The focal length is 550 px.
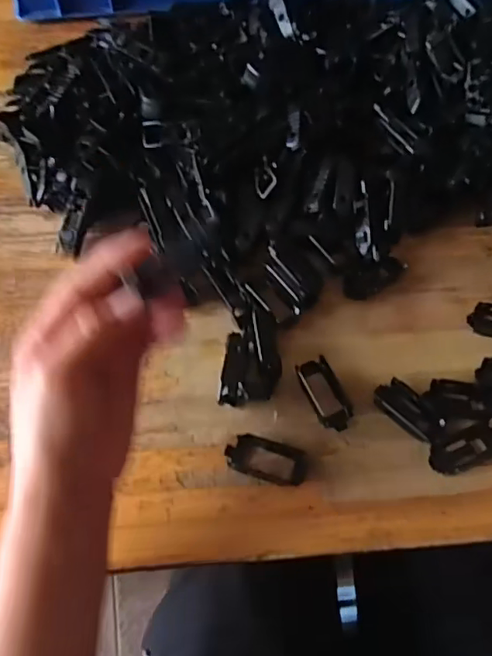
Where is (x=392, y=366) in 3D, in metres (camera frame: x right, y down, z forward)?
(0.103, 0.027, 0.374)

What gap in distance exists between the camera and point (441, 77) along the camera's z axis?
1.482ft

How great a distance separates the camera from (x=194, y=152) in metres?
0.427

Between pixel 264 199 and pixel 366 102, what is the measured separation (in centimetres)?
13.1

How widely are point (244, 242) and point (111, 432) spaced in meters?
0.180

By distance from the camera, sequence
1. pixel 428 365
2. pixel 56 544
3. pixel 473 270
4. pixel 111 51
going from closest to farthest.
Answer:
pixel 56 544 < pixel 428 365 < pixel 473 270 < pixel 111 51

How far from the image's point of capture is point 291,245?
1.329 ft

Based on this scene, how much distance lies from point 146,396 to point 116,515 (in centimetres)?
7.9

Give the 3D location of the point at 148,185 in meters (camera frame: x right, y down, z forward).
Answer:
(-0.071, -0.106, 0.409)

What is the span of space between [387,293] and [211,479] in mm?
186

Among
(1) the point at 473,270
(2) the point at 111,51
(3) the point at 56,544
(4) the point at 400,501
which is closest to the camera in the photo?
(3) the point at 56,544

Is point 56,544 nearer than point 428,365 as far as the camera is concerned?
Yes

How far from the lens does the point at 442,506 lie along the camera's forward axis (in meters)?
0.330

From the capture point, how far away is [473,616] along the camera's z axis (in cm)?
37.6

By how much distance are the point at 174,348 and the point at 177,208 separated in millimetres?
104

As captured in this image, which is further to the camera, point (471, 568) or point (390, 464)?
point (471, 568)

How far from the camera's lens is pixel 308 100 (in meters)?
0.440

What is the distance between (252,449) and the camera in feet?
1.137

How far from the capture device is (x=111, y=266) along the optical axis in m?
0.284

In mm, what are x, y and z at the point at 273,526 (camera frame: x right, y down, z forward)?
(18, 119, 328)

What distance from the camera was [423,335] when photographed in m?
0.387

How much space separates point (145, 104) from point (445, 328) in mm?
290

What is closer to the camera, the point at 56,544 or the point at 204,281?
the point at 56,544
